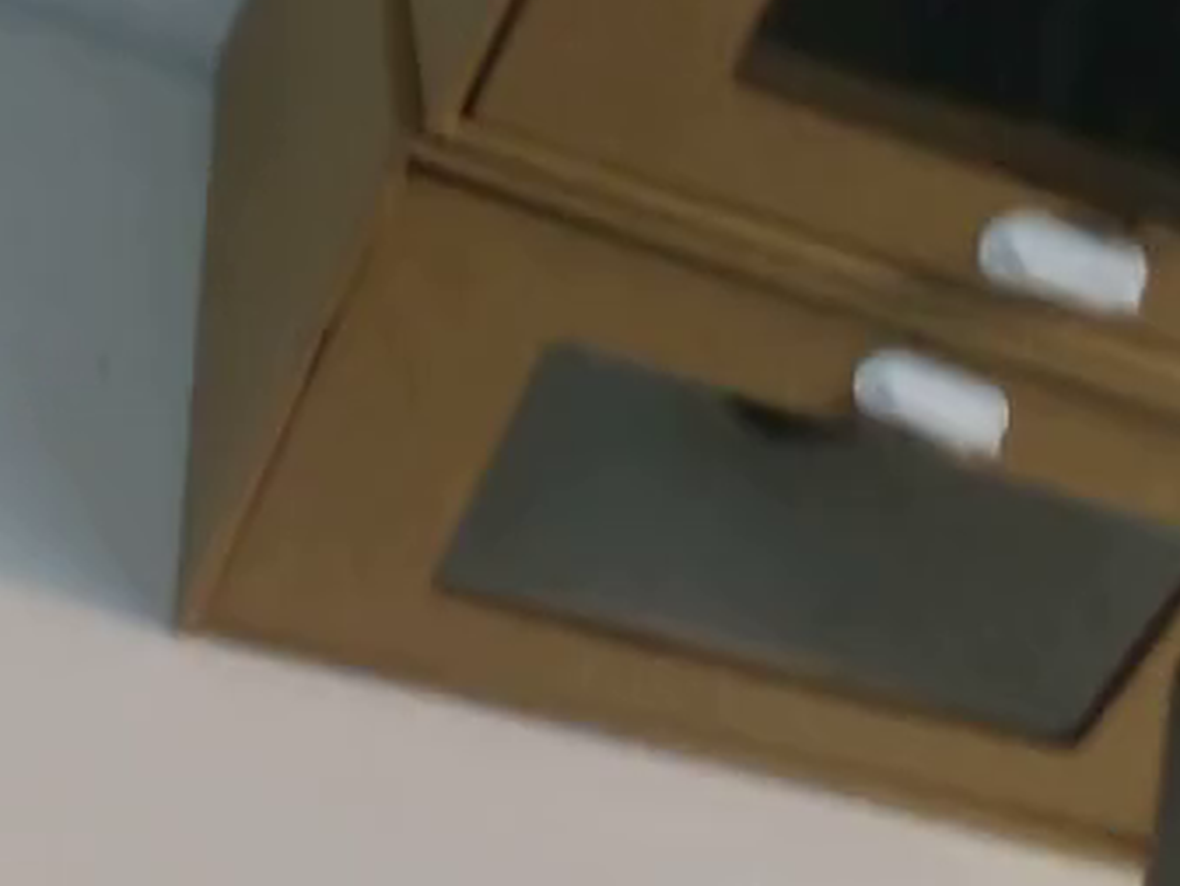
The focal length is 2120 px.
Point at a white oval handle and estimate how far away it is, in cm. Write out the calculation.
Location: (1038, 257)
Edge pixels: (982, 238), (1147, 284)
Span in the image = sqrt((1147 - 982)^2 + (284 - 238)^2) = 171 px
Real span ≈ 3.9 cm
Depth = focal length * real span / span in the image = 2120 * 3.9 / 171 = 48.4 cm
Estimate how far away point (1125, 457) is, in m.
0.50
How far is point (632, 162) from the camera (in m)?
0.45
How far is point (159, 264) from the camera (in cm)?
61.6
